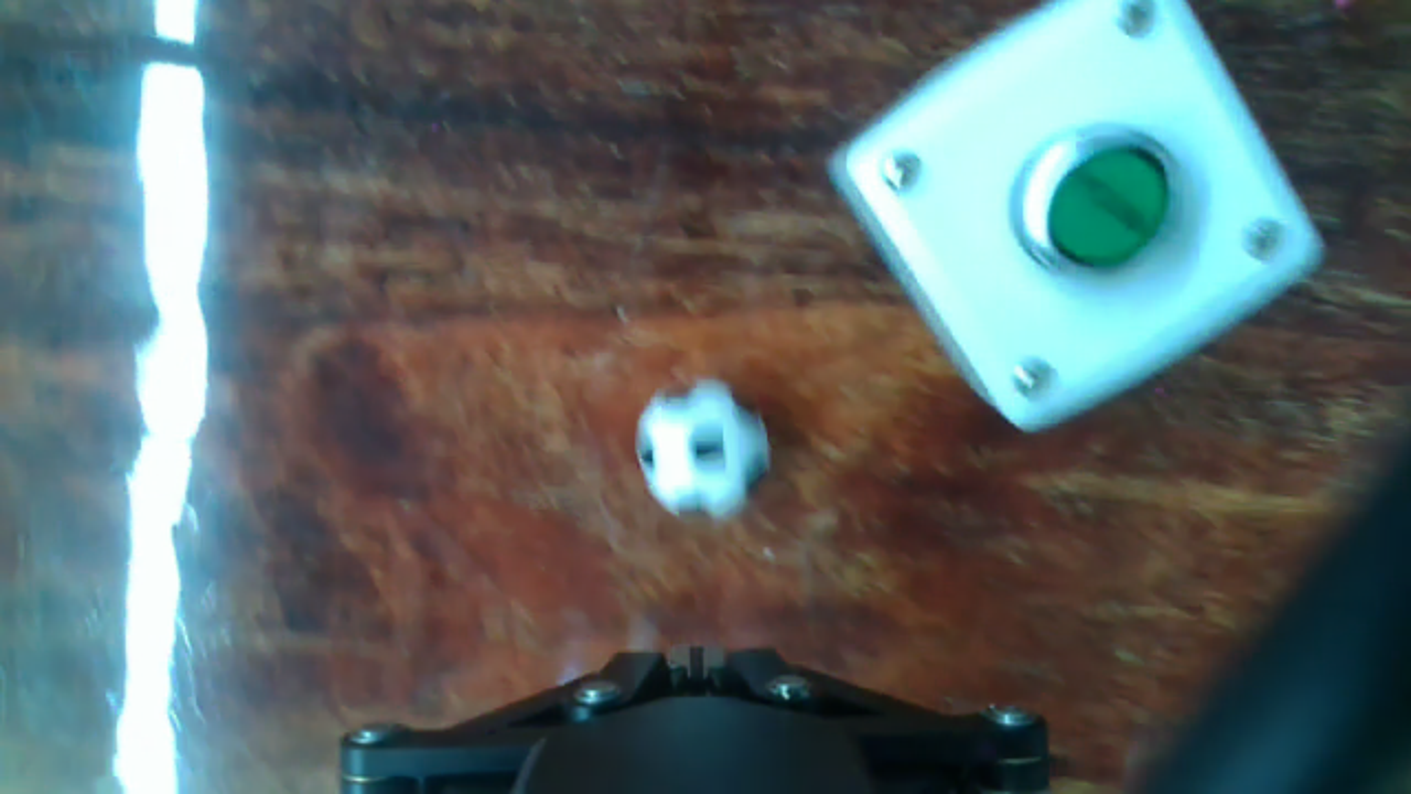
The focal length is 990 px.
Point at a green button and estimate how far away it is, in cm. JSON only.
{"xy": [1110, 206], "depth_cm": 18.8}
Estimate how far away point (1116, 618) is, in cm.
29.7
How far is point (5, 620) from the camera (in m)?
0.313
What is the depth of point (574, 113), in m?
0.272
